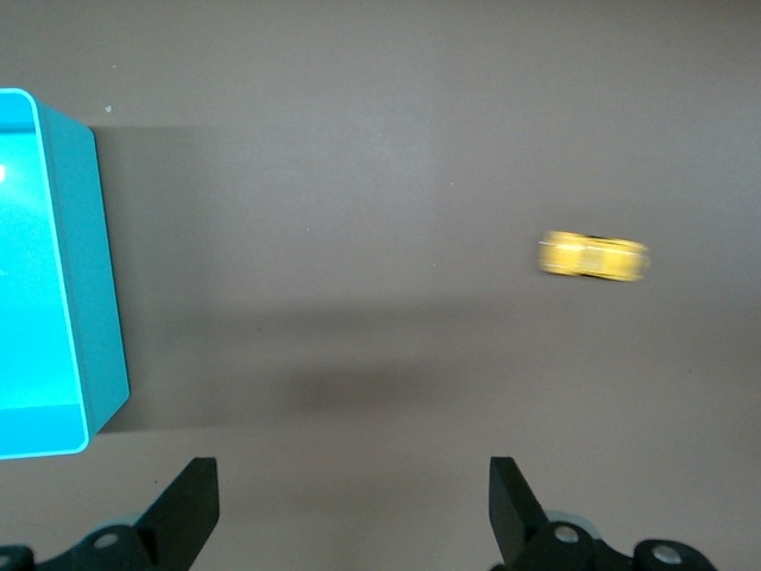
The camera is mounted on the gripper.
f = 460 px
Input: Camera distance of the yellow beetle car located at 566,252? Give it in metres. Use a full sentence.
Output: From the lens, the yellow beetle car located at 566,252 is about 0.520 metres away.
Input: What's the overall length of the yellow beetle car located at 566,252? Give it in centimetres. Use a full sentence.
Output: Lengthwise, the yellow beetle car located at 566,252 comes in at around 13.2 centimetres.
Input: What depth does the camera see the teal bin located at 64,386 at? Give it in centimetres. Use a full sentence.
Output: The distance from the camera to the teal bin located at 64,386 is 52.3 centimetres.
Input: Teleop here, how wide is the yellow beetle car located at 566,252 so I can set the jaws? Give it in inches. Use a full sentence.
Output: In reality, the yellow beetle car located at 566,252 is 1.8 inches wide.
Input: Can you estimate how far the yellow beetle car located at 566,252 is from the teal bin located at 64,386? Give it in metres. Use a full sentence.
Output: The actual distance between the teal bin located at 64,386 and the yellow beetle car located at 566,252 is close to 0.592 metres.
